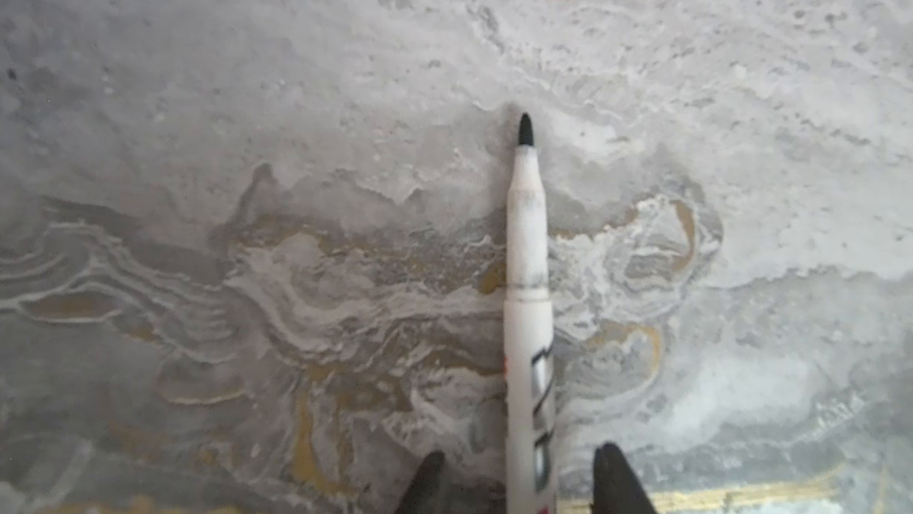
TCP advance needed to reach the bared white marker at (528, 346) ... 1.0 centimetres
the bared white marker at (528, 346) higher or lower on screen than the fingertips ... higher
